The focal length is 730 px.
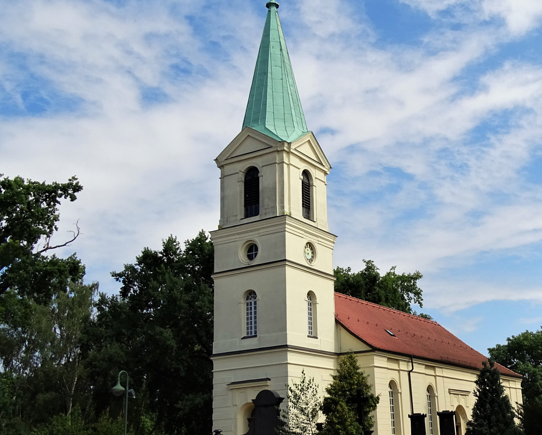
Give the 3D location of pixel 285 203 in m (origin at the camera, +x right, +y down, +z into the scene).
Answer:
(0.66, -0.62, 33.68)

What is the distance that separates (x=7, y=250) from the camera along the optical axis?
3544 cm

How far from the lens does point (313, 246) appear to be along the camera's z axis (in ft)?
115

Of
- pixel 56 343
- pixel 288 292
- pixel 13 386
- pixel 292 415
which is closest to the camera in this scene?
pixel 292 415

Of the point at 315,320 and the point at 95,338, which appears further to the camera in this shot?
the point at 95,338

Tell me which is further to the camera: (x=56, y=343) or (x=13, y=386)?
(x=56, y=343)

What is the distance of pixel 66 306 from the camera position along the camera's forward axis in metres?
55.2

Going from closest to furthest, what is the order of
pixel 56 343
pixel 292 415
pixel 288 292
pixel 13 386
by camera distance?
1. pixel 292 415
2. pixel 288 292
3. pixel 13 386
4. pixel 56 343

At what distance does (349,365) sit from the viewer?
89.6 feet

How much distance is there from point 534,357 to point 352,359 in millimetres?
56110

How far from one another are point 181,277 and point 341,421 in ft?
79.6

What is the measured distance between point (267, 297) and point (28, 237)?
40.8 ft

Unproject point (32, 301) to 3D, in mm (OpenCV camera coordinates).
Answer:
(-15099, 5345, 47645)

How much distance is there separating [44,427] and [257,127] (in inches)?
680

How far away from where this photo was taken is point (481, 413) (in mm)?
27513

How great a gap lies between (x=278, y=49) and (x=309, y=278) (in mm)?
12255

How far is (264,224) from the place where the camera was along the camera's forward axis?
3376 centimetres

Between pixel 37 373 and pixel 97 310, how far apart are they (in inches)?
264

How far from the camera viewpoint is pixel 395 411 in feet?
114

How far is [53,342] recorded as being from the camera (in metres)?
54.0

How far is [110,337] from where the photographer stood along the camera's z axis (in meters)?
45.0

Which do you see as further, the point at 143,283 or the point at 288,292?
the point at 143,283

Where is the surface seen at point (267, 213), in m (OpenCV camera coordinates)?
(-0.16, -0.17, 33.98)
